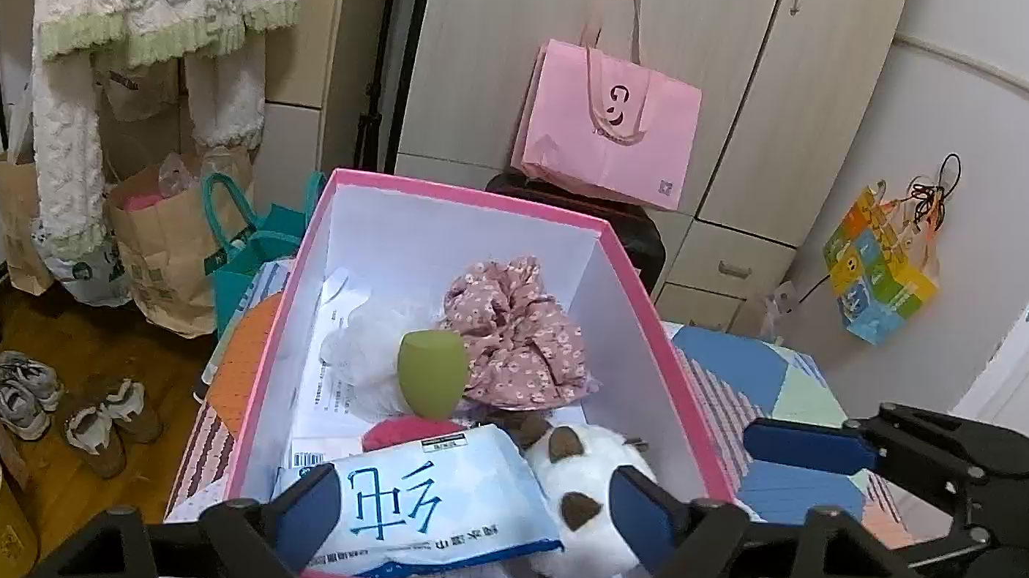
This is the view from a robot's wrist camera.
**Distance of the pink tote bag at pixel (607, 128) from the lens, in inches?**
around 35.7 inches

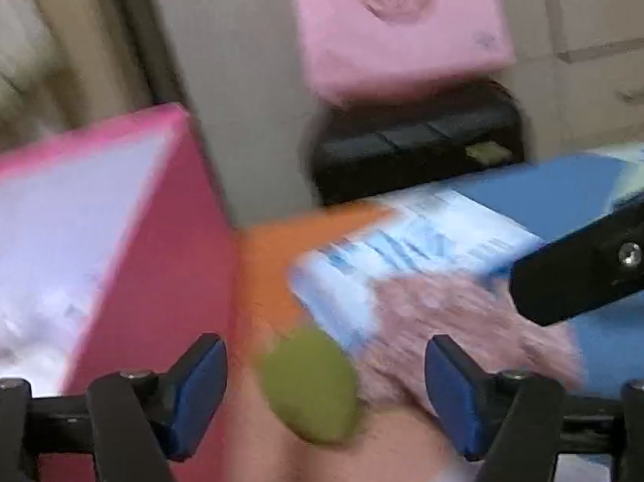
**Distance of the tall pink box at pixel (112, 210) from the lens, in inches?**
around 13.5 inches

